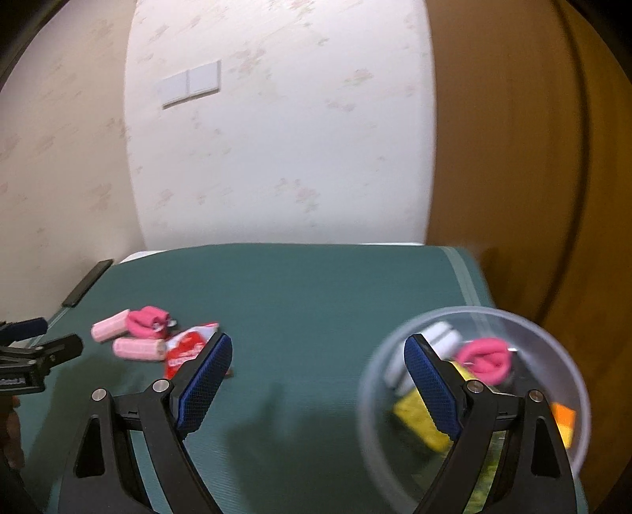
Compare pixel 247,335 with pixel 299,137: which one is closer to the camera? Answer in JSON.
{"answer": "pixel 247,335"}
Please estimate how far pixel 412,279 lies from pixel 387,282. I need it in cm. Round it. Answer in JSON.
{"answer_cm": 3}
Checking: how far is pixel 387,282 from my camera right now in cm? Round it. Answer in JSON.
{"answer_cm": 29}
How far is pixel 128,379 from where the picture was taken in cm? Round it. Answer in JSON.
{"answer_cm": 19}
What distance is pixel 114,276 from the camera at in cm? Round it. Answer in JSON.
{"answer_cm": 36}
